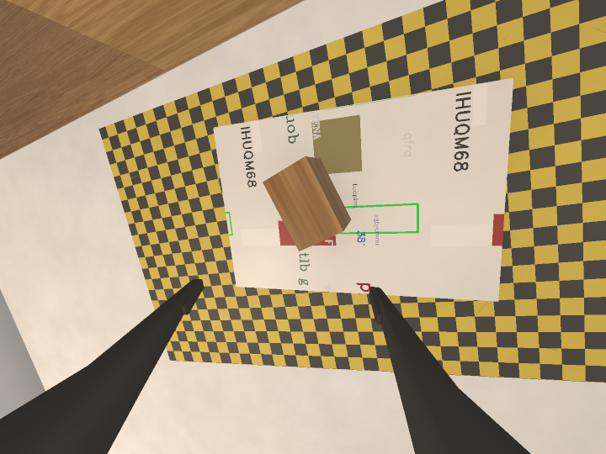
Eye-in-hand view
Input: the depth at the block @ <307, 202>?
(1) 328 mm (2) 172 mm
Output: (2) 172 mm
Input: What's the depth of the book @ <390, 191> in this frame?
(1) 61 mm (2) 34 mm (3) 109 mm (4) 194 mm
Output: (4) 194 mm
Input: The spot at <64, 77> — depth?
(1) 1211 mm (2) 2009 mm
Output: (1) 1211 mm
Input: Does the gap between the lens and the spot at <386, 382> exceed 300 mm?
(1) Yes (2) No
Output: (2) No
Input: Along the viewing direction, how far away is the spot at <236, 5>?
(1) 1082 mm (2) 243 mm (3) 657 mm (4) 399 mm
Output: (3) 657 mm
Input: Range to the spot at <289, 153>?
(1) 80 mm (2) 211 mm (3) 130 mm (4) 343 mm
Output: (2) 211 mm
